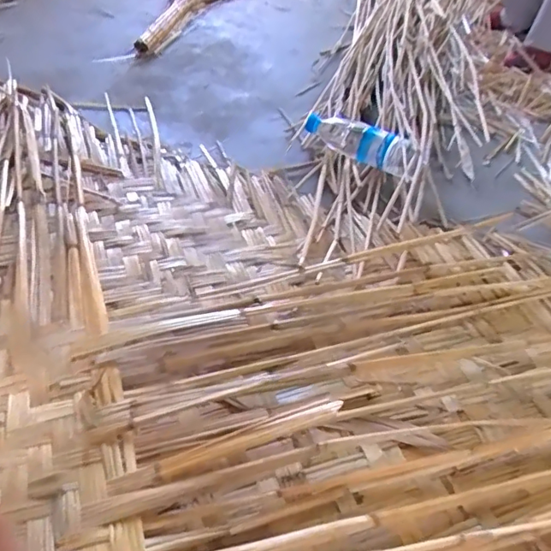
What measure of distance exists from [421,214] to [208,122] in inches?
19.10

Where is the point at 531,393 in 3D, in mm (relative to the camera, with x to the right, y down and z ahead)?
(288, 132, 599)

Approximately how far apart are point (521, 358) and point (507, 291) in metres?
0.11

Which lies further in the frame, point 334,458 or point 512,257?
point 512,257

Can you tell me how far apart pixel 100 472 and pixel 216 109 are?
882 mm

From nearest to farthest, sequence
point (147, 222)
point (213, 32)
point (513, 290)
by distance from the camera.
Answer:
point (513, 290)
point (147, 222)
point (213, 32)

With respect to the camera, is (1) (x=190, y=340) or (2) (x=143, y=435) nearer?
(2) (x=143, y=435)

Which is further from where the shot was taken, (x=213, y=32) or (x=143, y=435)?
(x=213, y=32)

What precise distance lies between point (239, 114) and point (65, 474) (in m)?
0.91

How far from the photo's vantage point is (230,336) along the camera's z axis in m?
0.62

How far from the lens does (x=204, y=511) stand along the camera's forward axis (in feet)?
1.57

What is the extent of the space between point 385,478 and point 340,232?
383mm

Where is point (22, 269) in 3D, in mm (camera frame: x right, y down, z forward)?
(-324, -7, 683)

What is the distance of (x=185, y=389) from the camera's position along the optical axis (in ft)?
1.84

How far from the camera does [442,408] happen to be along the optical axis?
1.875 ft

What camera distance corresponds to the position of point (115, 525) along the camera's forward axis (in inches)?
17.70

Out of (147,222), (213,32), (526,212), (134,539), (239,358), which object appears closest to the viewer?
(134,539)

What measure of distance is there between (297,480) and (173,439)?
12.8cm

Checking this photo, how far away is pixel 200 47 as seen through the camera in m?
1.46

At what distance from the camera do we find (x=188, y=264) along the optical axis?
722 millimetres

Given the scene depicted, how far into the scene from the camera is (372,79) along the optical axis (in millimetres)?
1287

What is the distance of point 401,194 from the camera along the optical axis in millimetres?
878

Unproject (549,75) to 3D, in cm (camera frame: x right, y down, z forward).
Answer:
(69.4, -50.5, 134.9)
